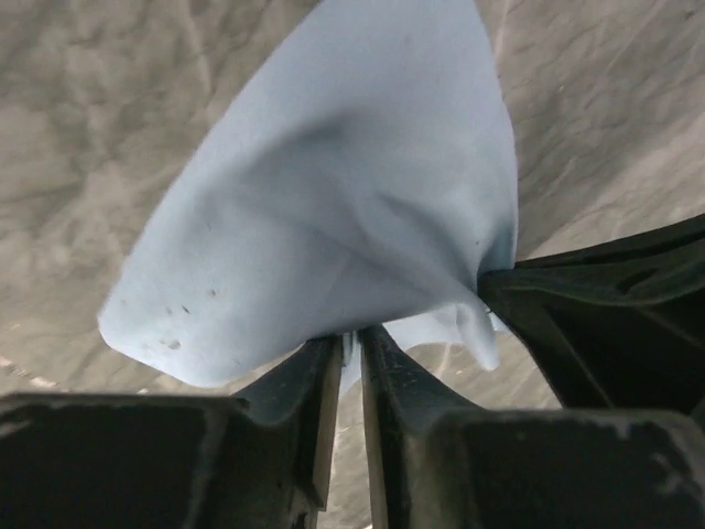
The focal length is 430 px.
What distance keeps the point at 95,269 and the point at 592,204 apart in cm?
16.4

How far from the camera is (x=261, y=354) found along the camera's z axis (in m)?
0.135

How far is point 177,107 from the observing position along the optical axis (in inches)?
3.53

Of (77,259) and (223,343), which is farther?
(223,343)

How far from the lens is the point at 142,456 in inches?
1.23

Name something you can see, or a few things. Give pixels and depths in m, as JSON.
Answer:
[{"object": "blue cloth", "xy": [331, 198], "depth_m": 0.118}]

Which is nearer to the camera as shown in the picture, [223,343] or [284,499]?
[284,499]

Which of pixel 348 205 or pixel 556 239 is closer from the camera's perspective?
pixel 348 205

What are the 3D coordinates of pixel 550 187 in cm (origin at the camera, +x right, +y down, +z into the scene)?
(6.7, -2.7, 14.5)

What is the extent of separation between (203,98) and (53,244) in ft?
0.158

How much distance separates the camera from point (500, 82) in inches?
4.50

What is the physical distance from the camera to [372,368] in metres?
0.096

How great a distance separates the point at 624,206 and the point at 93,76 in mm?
180

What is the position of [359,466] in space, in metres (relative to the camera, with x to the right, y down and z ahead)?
(0.004, 0.105, 0.226)

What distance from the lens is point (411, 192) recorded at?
0.126 m

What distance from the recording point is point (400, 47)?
0.100 m

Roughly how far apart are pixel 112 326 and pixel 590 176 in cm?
16.0

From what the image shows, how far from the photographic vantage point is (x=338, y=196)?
118 mm
